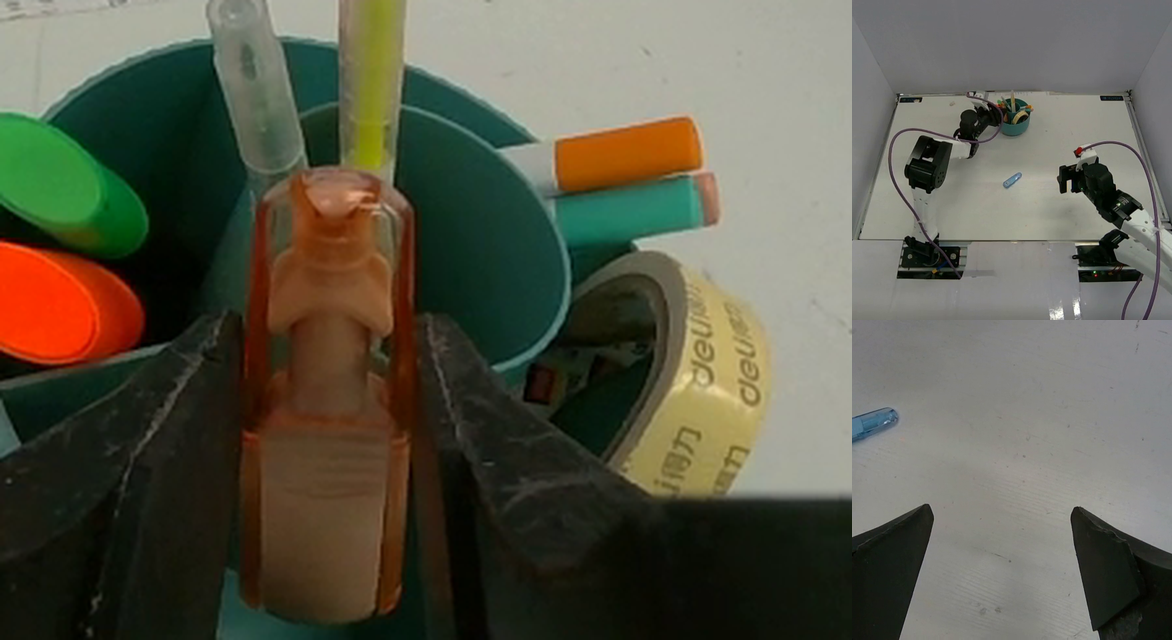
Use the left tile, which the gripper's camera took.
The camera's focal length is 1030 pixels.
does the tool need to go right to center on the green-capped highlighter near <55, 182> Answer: No.
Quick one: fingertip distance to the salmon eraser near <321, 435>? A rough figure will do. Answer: 2 cm.
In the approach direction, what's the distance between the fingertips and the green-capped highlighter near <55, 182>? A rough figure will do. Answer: 3 cm.
